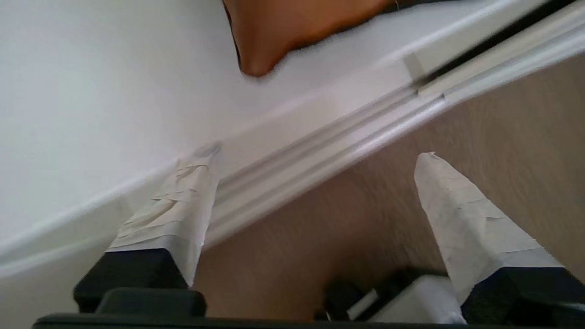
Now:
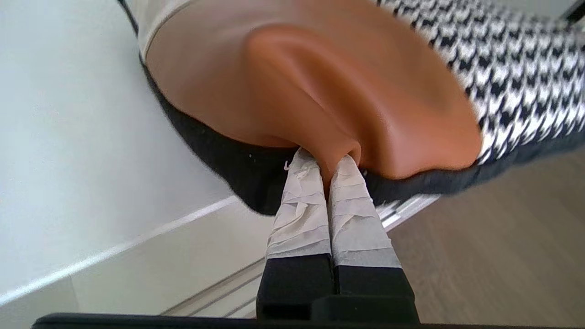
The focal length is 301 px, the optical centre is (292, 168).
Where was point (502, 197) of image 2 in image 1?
[556, 84]
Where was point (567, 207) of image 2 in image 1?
out of view
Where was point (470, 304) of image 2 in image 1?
[494, 192]
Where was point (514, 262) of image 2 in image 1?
[547, 154]
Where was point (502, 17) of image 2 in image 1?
out of view
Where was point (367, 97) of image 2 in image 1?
out of view
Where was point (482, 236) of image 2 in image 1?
[523, 127]
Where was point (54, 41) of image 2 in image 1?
out of view
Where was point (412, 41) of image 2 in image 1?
out of view
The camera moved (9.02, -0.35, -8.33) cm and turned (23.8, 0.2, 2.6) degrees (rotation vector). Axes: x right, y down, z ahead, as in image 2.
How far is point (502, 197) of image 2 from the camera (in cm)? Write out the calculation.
Match in image 1: (556, 84)
Lens distortion: small
Without the rotation = (556, 84) rotated by (-23.8, -0.2, -2.6) degrees = (544, 200)
Parallax in x = 544 - 502 = 42 px
Pixels from centre = 544 - 292 = 252 px
Depth = (focal length * move right - pixels from centre * move ahead) / parallax = (301 * 9.02 - 252 * (-8.33)) / 42 = (2715.02 - (-2099.16)) / 42 = 4814.18 / 42 = 114.6 cm
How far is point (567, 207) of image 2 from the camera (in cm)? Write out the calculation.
Match in image 1: out of view, so can't triangulate
Depth by eye: about 118.6 cm
